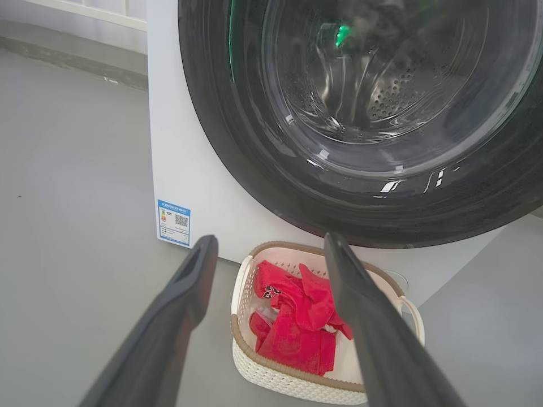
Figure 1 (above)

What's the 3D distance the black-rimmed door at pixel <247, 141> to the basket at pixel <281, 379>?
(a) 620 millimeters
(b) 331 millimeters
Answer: (b)
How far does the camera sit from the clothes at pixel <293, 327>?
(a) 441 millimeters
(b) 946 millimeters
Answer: (a)
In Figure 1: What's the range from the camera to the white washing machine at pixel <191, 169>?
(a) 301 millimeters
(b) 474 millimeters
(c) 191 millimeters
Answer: (b)
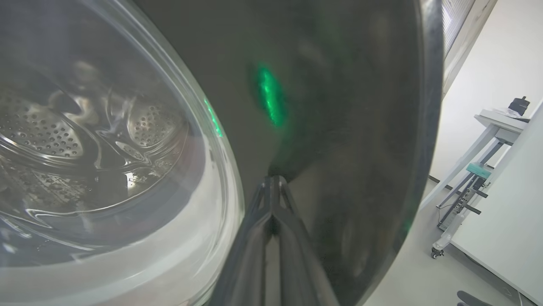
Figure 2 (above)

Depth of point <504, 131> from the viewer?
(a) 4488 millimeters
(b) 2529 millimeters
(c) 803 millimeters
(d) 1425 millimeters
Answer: (d)
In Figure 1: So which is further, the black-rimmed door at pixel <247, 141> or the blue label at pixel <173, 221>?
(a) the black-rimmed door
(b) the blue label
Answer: (b)
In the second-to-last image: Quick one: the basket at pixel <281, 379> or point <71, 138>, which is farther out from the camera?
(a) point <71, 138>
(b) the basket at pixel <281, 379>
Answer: (a)
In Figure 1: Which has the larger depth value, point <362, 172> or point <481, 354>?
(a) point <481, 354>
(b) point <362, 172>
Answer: (a)
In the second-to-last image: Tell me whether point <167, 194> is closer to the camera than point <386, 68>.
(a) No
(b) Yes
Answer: (a)
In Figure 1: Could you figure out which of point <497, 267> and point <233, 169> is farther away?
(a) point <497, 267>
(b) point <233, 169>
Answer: (a)
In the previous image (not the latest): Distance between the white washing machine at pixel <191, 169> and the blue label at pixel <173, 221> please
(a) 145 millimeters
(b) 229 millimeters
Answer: (a)
